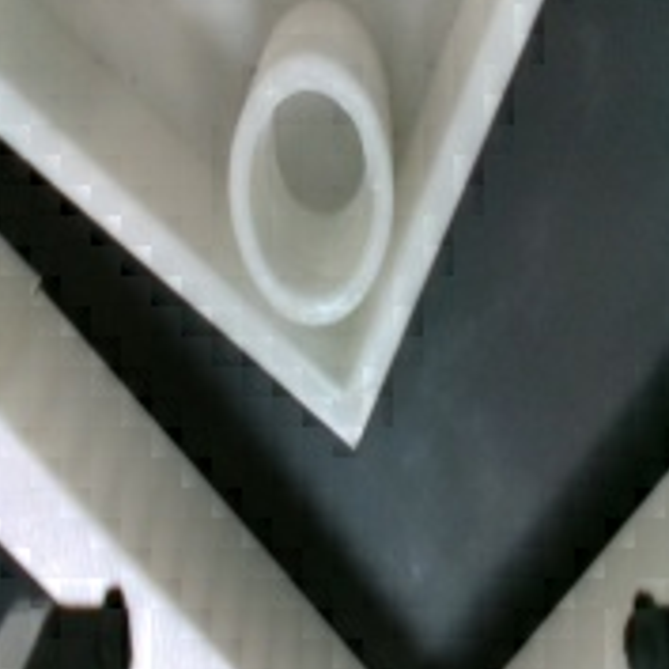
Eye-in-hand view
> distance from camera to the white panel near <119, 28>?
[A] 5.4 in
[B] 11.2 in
A
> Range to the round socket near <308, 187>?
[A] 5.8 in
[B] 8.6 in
A
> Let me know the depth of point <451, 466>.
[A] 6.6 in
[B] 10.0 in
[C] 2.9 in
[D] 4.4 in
A
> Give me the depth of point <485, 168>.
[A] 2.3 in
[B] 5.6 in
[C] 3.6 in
B
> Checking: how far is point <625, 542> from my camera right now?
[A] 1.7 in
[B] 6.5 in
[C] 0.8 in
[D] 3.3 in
B
